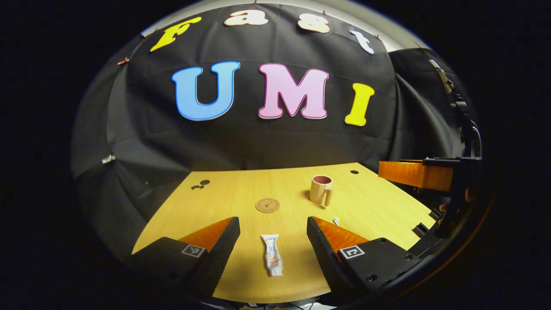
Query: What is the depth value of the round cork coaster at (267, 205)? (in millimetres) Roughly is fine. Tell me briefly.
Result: Looks like 499 mm.
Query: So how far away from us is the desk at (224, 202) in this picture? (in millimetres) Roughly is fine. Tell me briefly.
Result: 497 mm.
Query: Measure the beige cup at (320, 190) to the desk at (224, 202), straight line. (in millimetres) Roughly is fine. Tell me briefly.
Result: approx 381 mm
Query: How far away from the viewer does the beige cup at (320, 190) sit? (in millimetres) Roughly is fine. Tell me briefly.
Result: 486 mm from the camera.
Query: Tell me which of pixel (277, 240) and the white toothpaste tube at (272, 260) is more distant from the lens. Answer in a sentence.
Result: Pixel (277, 240) is further.
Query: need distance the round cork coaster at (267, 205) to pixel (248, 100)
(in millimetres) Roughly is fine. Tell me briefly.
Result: Approximately 532 mm.
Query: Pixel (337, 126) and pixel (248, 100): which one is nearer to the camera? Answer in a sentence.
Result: Pixel (248, 100) sits closer.
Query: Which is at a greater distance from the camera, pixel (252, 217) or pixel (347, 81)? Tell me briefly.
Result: Probably pixel (347, 81).
